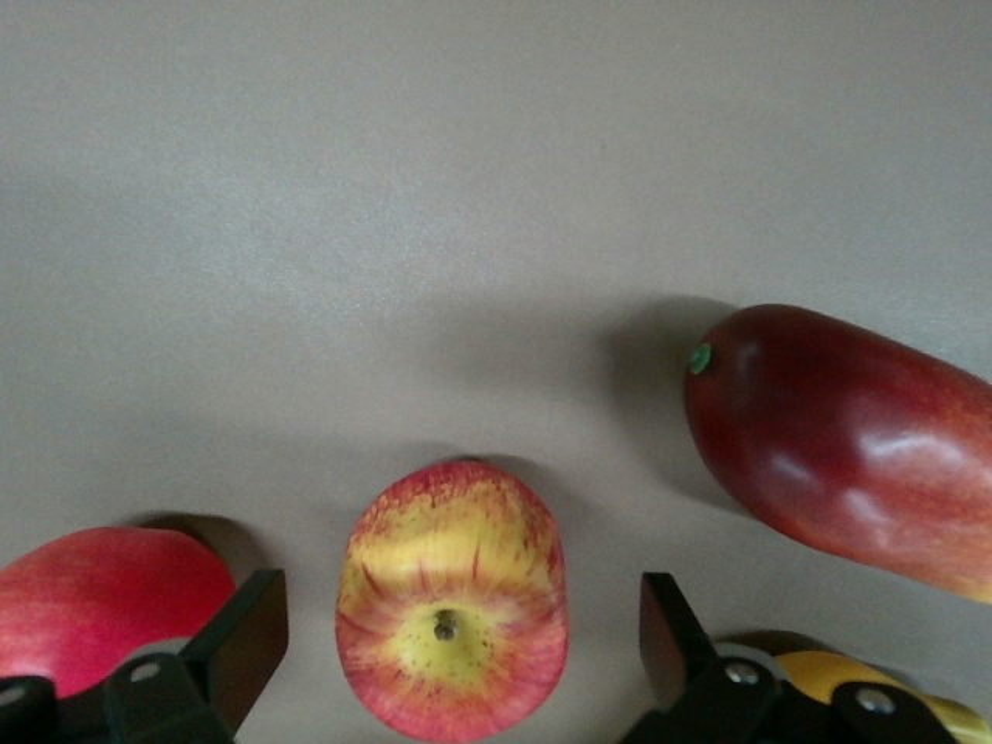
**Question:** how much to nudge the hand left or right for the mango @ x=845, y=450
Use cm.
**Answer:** Right by 9.9 cm

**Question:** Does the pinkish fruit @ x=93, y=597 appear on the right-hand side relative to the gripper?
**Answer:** No

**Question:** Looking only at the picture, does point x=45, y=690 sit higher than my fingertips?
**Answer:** No

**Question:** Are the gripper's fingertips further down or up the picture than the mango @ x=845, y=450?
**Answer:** Down

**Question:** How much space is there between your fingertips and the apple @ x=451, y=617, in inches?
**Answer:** 0.3 in

